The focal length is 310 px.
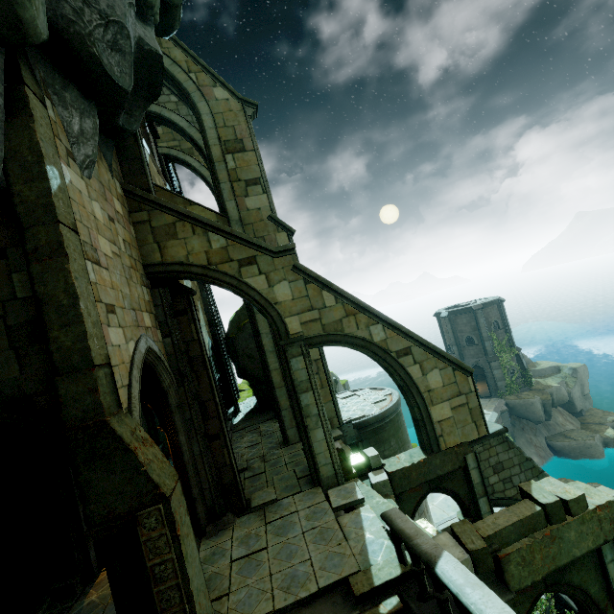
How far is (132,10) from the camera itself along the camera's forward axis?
23.0ft

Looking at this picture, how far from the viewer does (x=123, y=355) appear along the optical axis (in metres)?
5.98

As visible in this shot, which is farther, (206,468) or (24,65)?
(206,468)

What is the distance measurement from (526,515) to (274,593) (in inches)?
208

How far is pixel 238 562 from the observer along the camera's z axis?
721 cm

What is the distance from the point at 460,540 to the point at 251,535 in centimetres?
505

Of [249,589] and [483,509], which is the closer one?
[249,589]

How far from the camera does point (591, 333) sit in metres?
75.6

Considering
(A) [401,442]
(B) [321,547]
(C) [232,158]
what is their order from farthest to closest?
(A) [401,442], (C) [232,158], (B) [321,547]

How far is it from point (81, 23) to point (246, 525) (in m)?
12.0

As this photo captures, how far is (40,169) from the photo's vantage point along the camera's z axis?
5039 mm

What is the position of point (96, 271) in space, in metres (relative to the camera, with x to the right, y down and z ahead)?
(-3.96, -0.66, 5.77)

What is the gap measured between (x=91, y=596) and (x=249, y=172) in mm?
15112

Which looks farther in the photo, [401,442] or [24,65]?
[401,442]

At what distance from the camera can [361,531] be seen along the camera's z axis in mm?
7234

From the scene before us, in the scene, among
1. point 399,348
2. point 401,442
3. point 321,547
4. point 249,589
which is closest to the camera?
point 249,589

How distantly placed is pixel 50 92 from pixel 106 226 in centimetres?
254

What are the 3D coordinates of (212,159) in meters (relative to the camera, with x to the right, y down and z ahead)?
(-4.27, -6.65, 13.87)

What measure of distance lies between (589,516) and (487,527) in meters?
2.22

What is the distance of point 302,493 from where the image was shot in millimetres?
9328

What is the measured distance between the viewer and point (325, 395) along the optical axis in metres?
14.0

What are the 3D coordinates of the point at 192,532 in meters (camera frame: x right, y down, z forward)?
(-2.07, 4.08, 5.54)

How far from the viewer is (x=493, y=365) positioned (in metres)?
31.8
